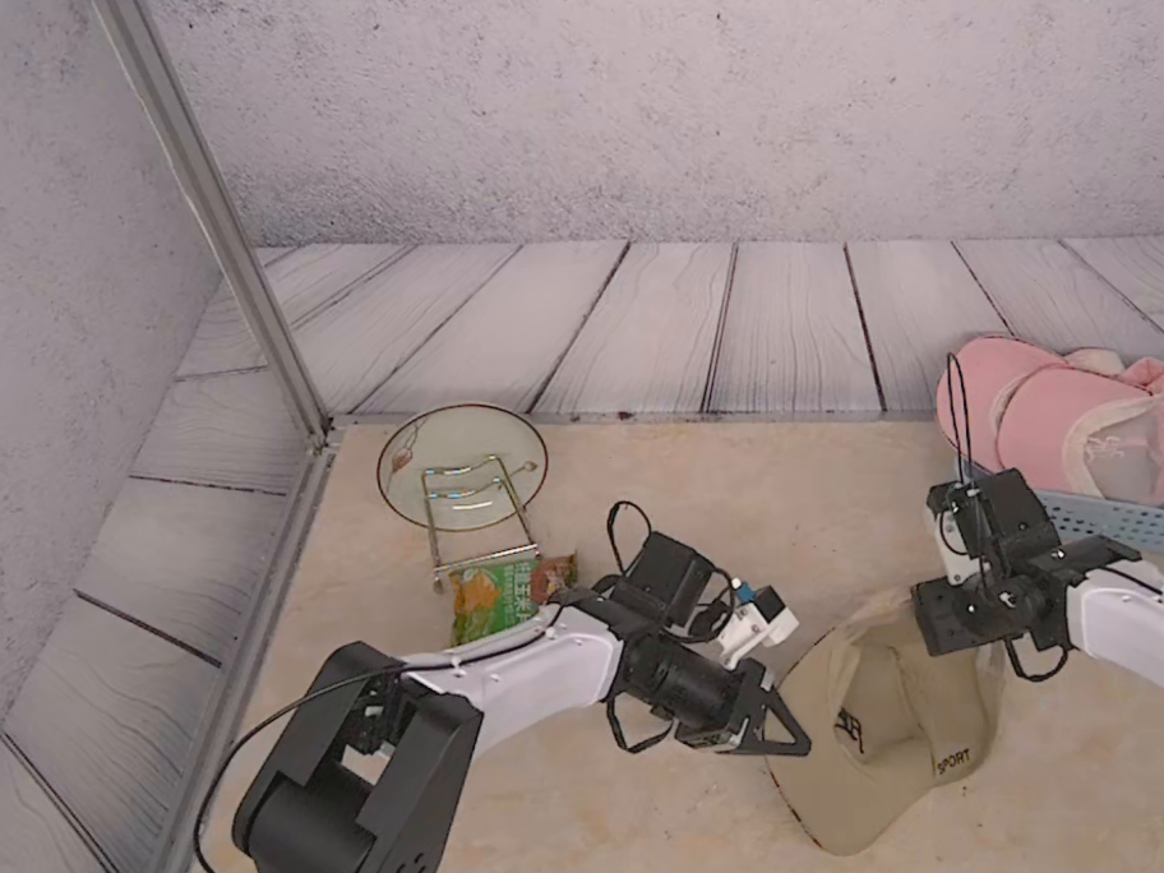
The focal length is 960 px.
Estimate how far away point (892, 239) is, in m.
1.07
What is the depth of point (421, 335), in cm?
117.6
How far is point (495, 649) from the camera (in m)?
0.59
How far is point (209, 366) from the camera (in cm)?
104.0
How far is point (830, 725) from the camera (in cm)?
86.5
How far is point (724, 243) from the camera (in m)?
1.08
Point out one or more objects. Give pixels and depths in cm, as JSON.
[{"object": "metal wire plate rack", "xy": [440, 563], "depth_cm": 105.9}, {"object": "pale green ceramic plate", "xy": [461, 465], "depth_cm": 101.1}]
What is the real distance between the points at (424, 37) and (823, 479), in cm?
63.9
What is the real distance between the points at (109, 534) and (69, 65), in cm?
39.9
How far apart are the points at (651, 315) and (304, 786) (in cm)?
75.8
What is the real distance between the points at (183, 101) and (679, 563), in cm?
67.9
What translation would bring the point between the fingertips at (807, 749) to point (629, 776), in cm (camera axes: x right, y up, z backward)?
-16.2, -5.1, -9.2
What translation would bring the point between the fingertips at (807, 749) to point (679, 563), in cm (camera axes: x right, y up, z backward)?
-10.8, 16.7, 6.5
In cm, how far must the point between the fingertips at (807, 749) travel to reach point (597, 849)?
22.0
